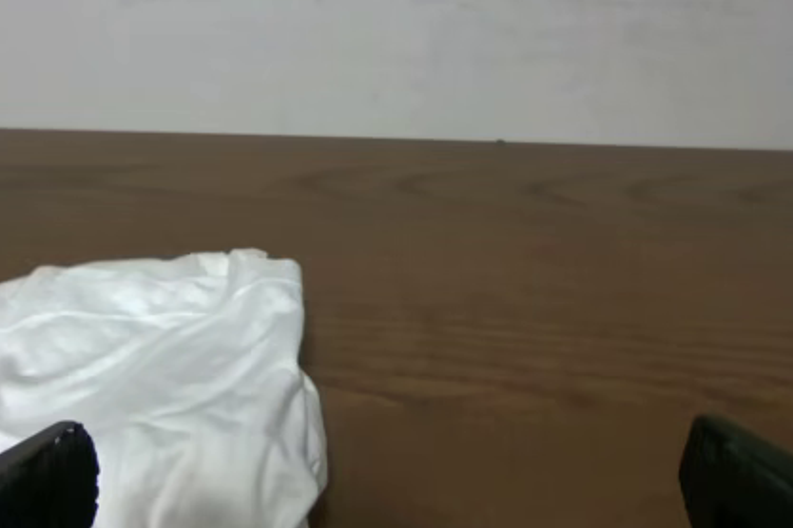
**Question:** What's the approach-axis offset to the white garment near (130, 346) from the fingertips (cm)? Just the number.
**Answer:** 15.8

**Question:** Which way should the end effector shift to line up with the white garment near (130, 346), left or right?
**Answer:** left

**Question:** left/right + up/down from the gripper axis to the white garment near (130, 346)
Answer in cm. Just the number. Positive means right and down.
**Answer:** [-11.2, 9.8]

